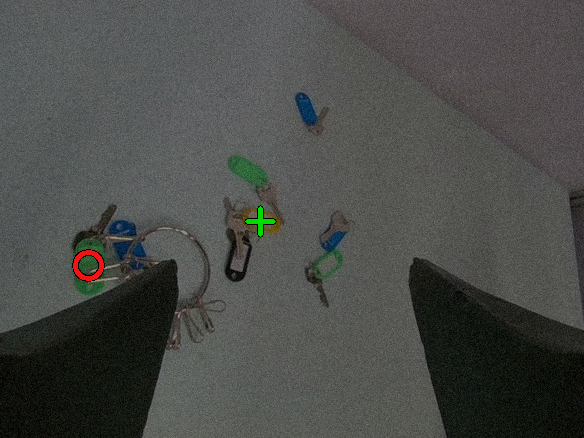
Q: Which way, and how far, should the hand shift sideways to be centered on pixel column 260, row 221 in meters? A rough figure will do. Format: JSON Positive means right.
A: {"right_m": -0.04}
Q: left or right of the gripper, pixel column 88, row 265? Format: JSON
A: {"answer": "left"}
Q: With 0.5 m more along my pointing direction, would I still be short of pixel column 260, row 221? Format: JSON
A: {"answer": false}
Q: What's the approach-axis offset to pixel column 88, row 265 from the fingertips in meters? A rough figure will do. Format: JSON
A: {"answer_m": 0.10}
